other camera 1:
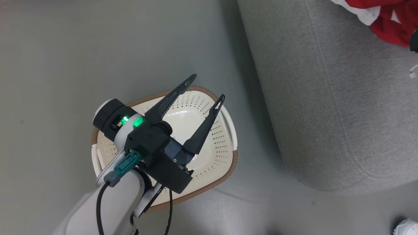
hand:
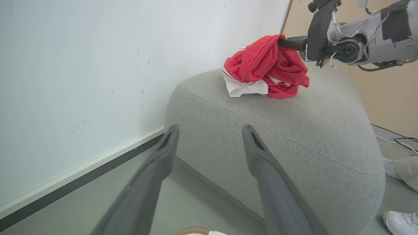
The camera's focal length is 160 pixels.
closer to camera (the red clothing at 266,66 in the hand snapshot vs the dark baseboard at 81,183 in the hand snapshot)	red clothing
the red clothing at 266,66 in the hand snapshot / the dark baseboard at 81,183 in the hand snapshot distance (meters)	0.62
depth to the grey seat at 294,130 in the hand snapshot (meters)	0.32
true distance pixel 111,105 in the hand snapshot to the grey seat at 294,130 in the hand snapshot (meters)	0.49
